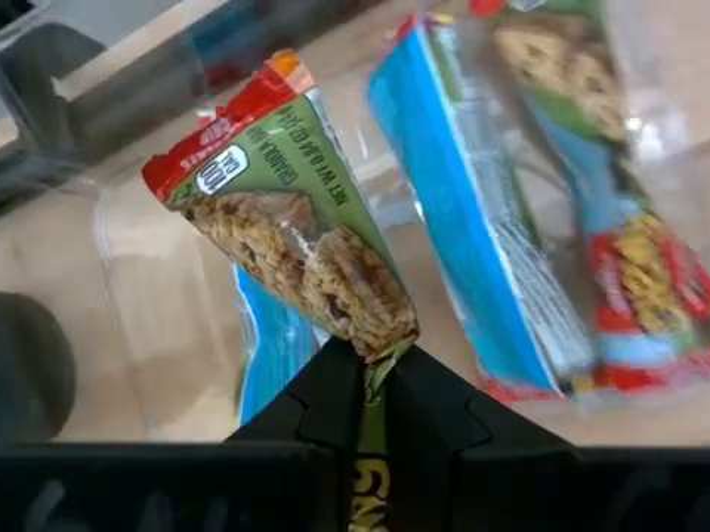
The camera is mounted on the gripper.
Relative to the camera, the spot at (124, 253) sits at a depth of 0.206 m.
The picture puts the spot at (89, 461) at a depth of 0.033 m.
The Euclidean distance from the spot at (82, 293) to the spot at (197, 71) measures 0.112 m.
The picture puts the spot at (508, 237) at a depth of 0.142 m.
Seen from the camera, the spot at (692, 311) lies at a depth of 0.133 m.
The estimated distance from the spot at (89, 461) to the spot at (508, 237) is 0.128 m.
The distance from the camera to the spot at (197, 71) is 0.186 m.
In this image, the depth of the spot at (524, 322) is roughly 0.137 m.
